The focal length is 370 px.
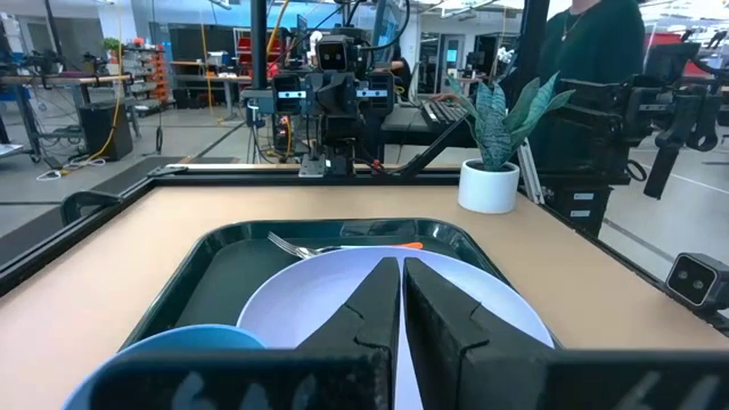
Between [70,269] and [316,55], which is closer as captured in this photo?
[70,269]

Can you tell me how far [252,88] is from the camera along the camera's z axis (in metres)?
1.296

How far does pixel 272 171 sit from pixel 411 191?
328 millimetres

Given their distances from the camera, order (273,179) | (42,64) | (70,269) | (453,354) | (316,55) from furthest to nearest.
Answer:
(42,64) > (273,179) > (316,55) > (70,269) > (453,354)

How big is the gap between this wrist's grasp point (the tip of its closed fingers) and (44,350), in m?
0.394

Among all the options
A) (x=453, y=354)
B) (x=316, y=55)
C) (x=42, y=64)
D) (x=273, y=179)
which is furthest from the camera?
(x=42, y=64)

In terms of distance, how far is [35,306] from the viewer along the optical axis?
392mm

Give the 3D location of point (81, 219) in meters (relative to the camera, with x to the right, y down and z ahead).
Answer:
(-0.453, 0.016, 0.578)

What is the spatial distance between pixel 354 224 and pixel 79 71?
5000mm

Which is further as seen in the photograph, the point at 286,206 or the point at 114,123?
the point at 114,123

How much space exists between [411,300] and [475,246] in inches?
17.24

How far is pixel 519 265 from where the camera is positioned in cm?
49.8

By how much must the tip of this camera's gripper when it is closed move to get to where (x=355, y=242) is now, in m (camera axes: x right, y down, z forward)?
(-0.028, 0.030, 0.451)

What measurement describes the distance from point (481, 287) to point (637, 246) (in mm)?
2925

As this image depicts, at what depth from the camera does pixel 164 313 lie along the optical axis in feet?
1.174

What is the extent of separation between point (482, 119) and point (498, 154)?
69mm

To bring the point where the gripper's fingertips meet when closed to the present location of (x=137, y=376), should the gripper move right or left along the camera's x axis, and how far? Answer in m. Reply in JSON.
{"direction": "left", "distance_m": 0.032}

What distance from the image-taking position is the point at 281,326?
0.345 m

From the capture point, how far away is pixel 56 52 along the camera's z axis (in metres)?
3.879

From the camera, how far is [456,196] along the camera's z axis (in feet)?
2.488

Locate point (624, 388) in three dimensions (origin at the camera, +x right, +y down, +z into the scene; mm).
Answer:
(25, 18, 36)

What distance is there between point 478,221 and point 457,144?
28.9cm

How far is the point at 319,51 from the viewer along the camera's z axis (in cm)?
58.7

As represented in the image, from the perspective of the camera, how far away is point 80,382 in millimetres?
301

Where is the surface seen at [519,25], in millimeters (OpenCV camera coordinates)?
(298, -361, 718)

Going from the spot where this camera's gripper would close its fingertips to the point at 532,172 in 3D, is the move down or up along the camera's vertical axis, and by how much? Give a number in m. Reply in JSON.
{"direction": "up", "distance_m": 0.095}

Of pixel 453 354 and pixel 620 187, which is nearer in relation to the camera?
pixel 453 354
